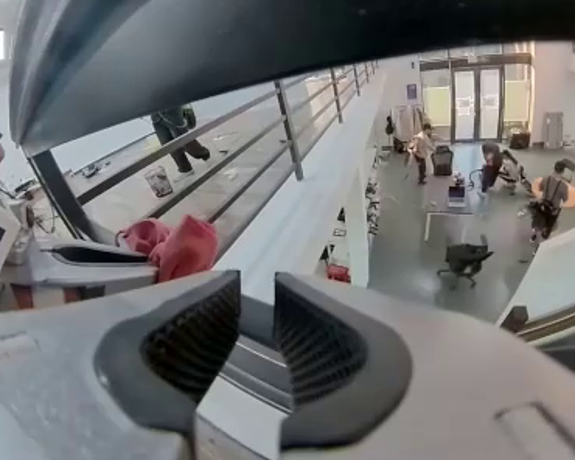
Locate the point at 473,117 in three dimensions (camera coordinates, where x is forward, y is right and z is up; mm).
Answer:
(5284, 5434, 2749)

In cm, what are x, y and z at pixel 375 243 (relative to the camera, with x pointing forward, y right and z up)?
(436.2, 161.2, -28.5)

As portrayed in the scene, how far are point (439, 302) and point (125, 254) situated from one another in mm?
4027

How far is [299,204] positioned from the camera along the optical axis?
1.35 metres

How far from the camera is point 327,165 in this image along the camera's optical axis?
164.5cm

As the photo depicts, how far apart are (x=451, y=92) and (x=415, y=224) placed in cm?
411.1

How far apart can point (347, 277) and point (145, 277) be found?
3.85 meters

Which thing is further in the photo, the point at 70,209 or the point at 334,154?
the point at 334,154

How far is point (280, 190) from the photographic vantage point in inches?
58.68

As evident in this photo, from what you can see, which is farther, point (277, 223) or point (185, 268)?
point (277, 223)

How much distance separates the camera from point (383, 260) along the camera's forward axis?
407.2 centimetres

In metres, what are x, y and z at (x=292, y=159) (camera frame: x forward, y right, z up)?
(1.439, 0.041, 0.445)

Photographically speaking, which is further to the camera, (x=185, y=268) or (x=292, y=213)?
(x=292, y=213)

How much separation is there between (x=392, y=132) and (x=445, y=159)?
2.47 metres

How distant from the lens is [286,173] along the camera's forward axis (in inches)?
54.87

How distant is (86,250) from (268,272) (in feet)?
2.90

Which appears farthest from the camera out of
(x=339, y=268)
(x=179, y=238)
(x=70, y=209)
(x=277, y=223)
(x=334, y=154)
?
(x=339, y=268)

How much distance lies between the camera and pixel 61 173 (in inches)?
11.90

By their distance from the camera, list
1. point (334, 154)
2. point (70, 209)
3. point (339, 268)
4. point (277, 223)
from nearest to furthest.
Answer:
point (70, 209), point (277, 223), point (334, 154), point (339, 268)

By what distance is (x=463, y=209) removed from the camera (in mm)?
3432

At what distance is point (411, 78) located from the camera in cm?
507.9

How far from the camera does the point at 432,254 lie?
3.86 m

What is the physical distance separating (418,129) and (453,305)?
4.73 meters
